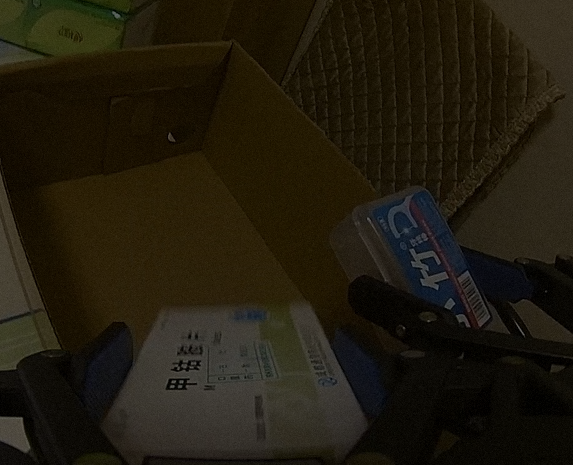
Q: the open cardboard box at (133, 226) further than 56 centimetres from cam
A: no
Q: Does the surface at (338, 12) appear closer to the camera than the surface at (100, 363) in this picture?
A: no
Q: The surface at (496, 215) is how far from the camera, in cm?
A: It's 72.0 centimetres away.
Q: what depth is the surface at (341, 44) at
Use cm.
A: Roughly 77.0 centimetres.
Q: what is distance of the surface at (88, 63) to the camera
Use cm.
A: Close to 29.8 centimetres.
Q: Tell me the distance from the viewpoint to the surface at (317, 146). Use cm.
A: It's about 33.5 centimetres away.
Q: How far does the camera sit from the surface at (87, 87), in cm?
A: 31.3 centimetres, roughly.
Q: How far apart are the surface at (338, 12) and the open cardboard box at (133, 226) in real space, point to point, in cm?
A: Straight line: 58.0 centimetres.
